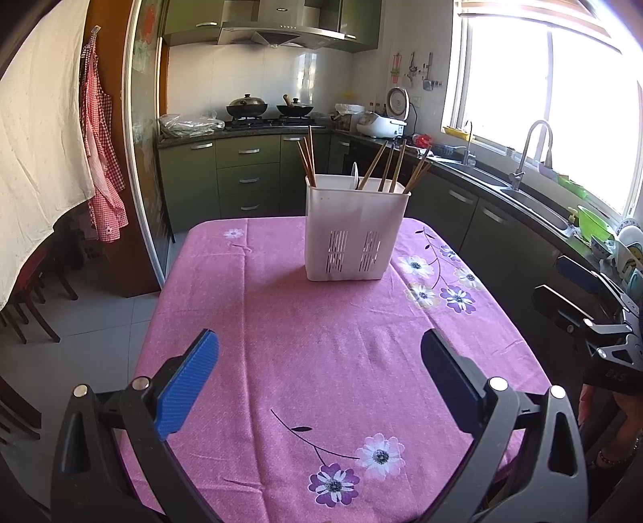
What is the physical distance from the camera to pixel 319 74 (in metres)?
1.829

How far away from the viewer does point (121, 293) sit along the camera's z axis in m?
1.213

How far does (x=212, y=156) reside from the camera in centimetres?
145.7

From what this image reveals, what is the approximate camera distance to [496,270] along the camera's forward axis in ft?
2.620

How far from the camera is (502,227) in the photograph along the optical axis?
28.99 inches

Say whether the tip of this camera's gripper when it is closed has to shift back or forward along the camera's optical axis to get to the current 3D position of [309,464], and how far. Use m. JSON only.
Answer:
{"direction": "forward", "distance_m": 0.049}

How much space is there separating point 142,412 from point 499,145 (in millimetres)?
1790

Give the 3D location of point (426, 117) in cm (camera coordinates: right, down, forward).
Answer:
(79.1, -107.6, 146.3)

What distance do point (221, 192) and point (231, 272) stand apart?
1470 millimetres

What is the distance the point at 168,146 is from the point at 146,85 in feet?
1.529

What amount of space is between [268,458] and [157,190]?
1687 mm

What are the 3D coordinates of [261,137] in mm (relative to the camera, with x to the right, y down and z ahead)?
(-400, -876, 1528)

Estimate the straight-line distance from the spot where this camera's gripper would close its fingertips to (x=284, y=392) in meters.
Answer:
0.160

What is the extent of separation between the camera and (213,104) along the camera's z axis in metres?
1.624

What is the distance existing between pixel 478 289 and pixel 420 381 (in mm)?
256

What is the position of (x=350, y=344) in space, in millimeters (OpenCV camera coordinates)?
(40, 103, 306)

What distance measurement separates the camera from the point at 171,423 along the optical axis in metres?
0.062

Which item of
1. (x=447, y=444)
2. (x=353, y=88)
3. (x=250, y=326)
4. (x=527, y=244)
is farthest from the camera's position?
(x=353, y=88)

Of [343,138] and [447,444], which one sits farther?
[343,138]

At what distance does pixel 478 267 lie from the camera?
34.80 inches

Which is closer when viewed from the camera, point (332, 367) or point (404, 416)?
point (404, 416)

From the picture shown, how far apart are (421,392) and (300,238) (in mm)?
365

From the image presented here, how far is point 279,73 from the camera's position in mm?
1690

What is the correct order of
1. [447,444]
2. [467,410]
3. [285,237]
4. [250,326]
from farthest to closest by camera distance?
[285,237], [250,326], [447,444], [467,410]

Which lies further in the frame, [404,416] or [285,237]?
[285,237]

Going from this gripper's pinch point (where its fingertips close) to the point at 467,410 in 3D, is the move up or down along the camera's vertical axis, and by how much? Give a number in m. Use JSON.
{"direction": "down", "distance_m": 0.017}

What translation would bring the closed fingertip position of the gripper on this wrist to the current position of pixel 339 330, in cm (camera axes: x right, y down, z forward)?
(2.8, 5.4, 19.3)
